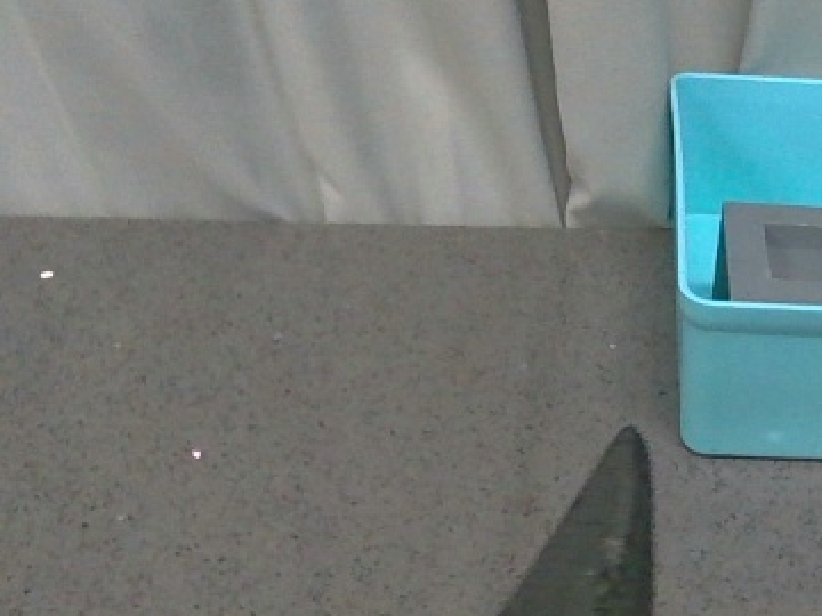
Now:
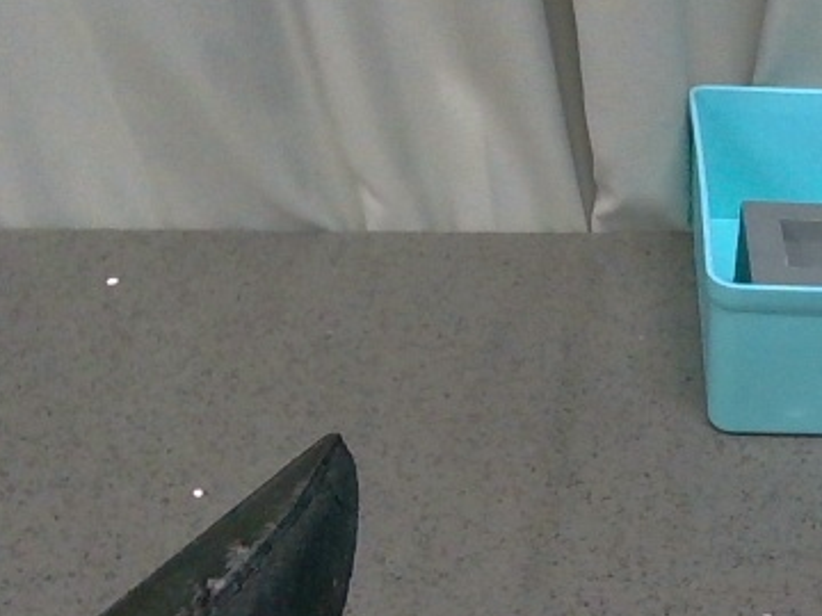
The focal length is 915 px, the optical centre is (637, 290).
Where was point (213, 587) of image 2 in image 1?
on the gripper
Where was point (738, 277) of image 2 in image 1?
[716, 291]
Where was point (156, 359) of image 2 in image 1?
[87, 363]
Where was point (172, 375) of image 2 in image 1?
[103, 381]
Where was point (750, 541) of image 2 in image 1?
[721, 580]
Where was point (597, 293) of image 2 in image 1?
[567, 295]
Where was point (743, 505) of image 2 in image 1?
[715, 538]
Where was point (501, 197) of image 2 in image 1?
[468, 189]
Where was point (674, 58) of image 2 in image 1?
[654, 44]
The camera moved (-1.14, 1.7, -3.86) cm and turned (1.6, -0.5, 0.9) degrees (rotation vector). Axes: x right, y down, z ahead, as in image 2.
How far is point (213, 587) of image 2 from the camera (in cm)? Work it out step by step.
In image 1: it moves with the camera, so can't triangulate
Estimated depth ≈ 7.3 cm
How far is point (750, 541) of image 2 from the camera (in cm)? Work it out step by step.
In image 1: (721, 580)
Lens distortion: small
With the camera's turn undone = (721, 580) rotated by (-1.6, 0.5, -0.9) degrees = (735, 607)
Parallax in y = 607 − 541 = 66 px
Pixels from centre = 607 − 290 = 317 px
Depth = (focal length × move down − pixels from centre × move ahead) / parallax = (915 × 1.7 − 317 × (-3.86)) / 66 = (1555.5 − (-1223.62)) / 66 = 2779.12 / 66 = 42.1 cm
